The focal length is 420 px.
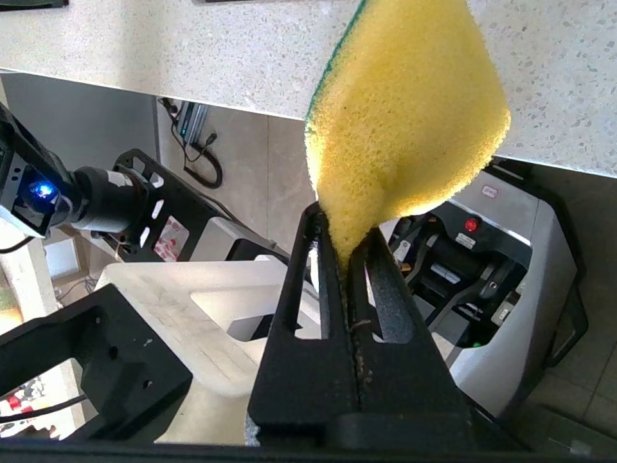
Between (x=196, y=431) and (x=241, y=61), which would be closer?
(x=196, y=431)

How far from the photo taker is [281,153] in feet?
5.125

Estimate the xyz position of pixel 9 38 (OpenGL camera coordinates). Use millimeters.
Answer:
(-559, 360, -753)

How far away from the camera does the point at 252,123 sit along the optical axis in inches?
63.49

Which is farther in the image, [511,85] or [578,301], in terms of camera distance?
[578,301]

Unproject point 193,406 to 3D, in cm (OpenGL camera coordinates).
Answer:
(-6.4, -9.7, -22.7)

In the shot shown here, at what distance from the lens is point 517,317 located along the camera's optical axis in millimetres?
907

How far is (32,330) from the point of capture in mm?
229

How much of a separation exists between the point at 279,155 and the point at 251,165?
16.2 centimetres

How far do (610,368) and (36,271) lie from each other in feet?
5.017

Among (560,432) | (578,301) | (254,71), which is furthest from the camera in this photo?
(560,432)

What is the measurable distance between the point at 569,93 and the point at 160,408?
29.2 centimetres

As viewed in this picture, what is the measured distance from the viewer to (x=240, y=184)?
174.4cm

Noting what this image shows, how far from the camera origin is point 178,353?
0.779 ft

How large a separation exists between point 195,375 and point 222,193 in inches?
64.82

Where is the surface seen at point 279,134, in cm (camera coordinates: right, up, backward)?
(-10.8, 36.3, -154.6)

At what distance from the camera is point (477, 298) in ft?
3.558

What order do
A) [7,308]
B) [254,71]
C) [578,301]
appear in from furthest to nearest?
[7,308] → [578,301] → [254,71]

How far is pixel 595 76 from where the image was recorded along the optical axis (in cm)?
23.4

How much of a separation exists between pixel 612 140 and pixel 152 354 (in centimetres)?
28.9

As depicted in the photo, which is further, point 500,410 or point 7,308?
point 7,308

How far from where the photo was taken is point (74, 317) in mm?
246

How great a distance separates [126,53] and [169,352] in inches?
17.37
